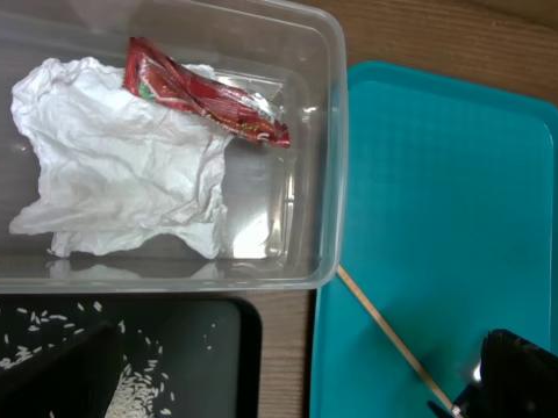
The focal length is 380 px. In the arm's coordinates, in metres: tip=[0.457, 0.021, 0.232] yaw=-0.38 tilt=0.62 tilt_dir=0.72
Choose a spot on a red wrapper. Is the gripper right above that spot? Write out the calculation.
Red wrapper: pixel (158, 80)
Where the gripper would land: (223, 279)
Gap right in the picture: about -0.049 m
Gap up in the picture: about 0.146 m
Picture right, in the arm's axes = (cos(yaw), sin(yaw)) = (cos(-0.38), sin(-0.38)) = (0.929, -0.371)
Picture up, in the arm's axes = (-sin(yaw), cos(yaw)) = (0.371, 0.929)
Move = gap right * picture right + gap up * picture up = -0.049 * (0.929, -0.371) + 0.146 * (0.371, 0.929) = (0.009, 0.154) m
Goal = tip + move = (0.457, 0.021) + (0.009, 0.154) = (0.466, 0.175) m
Distance to move = sqrt(0.009^2 + 0.154^2) = 0.154 m
Lined up (within 0.02 m)? 0.154 >= 0.02, so no
